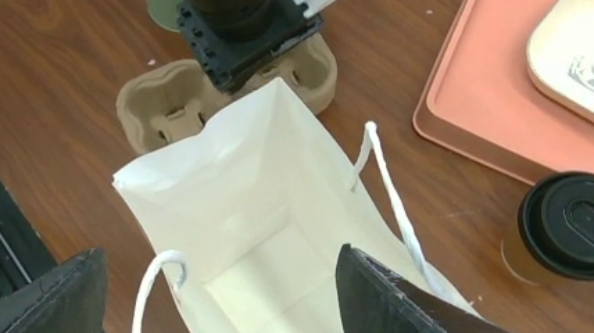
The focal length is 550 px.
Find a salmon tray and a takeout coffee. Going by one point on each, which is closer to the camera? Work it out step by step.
Salmon tray: at (478, 89), depth ~ 56.1 cm
Takeout coffee: at (582, 224), depth ~ 41.6 cm
Comparison: 41.6 < 56.1
Answer: takeout coffee
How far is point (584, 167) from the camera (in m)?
0.518
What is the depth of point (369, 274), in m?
0.127
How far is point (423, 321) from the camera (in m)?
0.095
